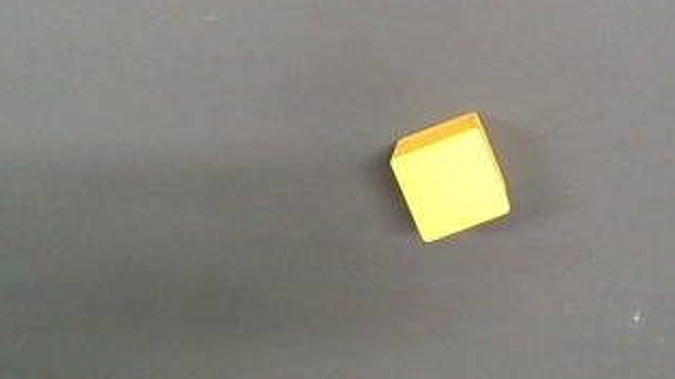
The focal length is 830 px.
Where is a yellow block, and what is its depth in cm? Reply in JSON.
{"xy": [451, 176], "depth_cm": 43.8}
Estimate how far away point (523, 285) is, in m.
0.504
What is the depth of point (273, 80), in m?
0.482
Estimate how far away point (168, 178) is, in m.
0.496
